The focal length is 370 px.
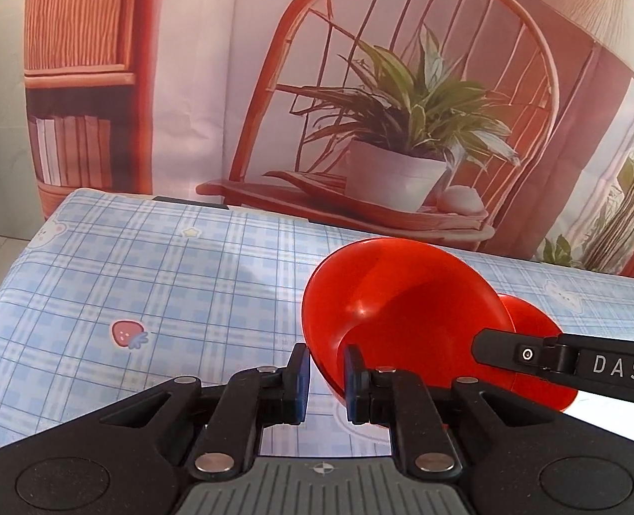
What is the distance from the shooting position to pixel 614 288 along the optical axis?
1.561ft

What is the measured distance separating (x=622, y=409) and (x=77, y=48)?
2.450 ft

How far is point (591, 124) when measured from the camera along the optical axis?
1.448ft

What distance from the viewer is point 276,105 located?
420mm

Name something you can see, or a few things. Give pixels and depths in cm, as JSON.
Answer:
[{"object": "tablecloth", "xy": [621, 425], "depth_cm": 26.3}]

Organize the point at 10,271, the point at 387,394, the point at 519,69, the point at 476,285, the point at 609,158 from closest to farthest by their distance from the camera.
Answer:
the point at 387,394 < the point at 476,285 < the point at 10,271 < the point at 519,69 < the point at 609,158

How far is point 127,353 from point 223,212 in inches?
7.98

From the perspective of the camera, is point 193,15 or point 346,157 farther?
point 346,157

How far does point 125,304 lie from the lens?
269 millimetres

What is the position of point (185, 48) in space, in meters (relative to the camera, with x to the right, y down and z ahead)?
(-0.149, -0.237, 0.359)

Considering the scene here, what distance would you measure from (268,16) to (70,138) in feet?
0.98

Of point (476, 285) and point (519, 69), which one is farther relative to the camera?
point (519, 69)

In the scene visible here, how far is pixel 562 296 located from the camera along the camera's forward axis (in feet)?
1.37

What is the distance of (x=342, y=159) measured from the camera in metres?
0.47

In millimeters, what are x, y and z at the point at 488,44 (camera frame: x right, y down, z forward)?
(208, -261, 370)

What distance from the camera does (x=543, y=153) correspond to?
47.9 cm

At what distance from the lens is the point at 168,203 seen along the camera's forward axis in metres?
0.39

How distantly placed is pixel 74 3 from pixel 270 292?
16.12 inches
